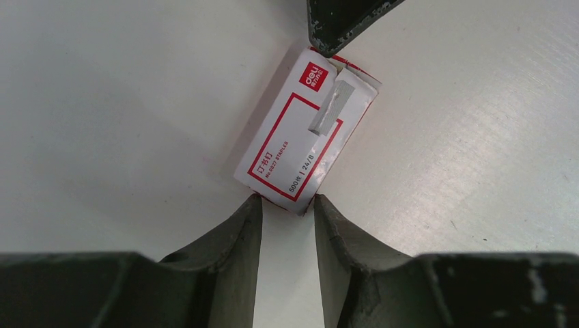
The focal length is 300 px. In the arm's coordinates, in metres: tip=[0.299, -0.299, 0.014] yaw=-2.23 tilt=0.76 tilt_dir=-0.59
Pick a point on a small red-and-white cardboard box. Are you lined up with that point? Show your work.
Small red-and-white cardboard box: pixel (328, 92)
Going straight down, the gripper lands at: (287, 200)
Error right in the picture ≈ 0.019 m
Error up in the picture ≈ 0.052 m
Picture right, in the arm's axes = (cos(yaw), sin(yaw)) = (cos(-2.23), sin(-2.23)) = (-0.612, -0.790)
Picture up, in the arm's axes = (-sin(yaw), cos(yaw)) = (0.790, -0.612)
Move = error right × picture right + error up × picture up = 0.019 × (-0.612, -0.790) + 0.052 × (0.790, -0.612) = (0.029, -0.047) m
Target = tip + move = (0.299, -0.299) + (0.029, -0.047) = (0.328, -0.346) m
Distance to move = √(0.029² + (-0.047)²) = 0.055 m
Lined up (within 0.02 m)? 0.055 ≥ 0.02, so no
